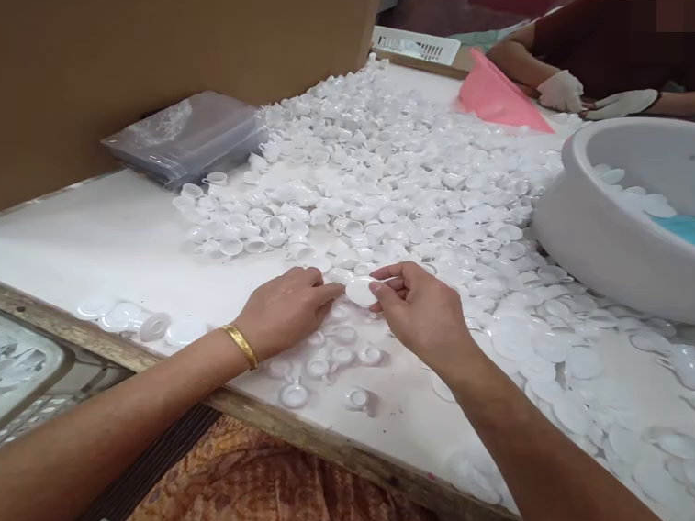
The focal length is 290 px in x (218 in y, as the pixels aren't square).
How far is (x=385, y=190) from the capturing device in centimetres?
48.6

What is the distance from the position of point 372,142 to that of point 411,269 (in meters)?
0.401

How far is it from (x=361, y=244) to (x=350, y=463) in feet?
0.972

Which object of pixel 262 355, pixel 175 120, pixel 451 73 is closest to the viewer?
pixel 262 355

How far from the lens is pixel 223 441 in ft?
1.101

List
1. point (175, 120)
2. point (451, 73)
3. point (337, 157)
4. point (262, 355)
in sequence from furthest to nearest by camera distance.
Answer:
point (451, 73), point (337, 157), point (175, 120), point (262, 355)

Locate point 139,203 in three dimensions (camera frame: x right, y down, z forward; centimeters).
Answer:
(-29.0, -10.6, 37.1)

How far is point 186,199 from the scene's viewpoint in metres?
0.388

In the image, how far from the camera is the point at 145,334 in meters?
0.264

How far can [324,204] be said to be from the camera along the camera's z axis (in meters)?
0.417

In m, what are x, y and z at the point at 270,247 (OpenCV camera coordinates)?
(-0.104, -0.024, 0.378)

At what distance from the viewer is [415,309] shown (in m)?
0.245

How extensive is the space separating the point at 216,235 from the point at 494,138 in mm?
588

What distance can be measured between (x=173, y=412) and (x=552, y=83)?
3.787ft

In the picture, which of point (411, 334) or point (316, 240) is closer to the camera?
point (411, 334)

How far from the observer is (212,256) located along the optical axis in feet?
1.159

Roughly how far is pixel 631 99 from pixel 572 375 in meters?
0.907

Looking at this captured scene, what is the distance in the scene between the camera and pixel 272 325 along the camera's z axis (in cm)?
23.6

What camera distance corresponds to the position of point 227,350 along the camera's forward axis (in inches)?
8.38

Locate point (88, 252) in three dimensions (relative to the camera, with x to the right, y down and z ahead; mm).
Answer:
(-322, -14, 322)

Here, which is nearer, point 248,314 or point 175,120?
point 248,314

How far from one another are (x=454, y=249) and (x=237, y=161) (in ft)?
1.257

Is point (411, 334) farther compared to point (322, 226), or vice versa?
point (322, 226)
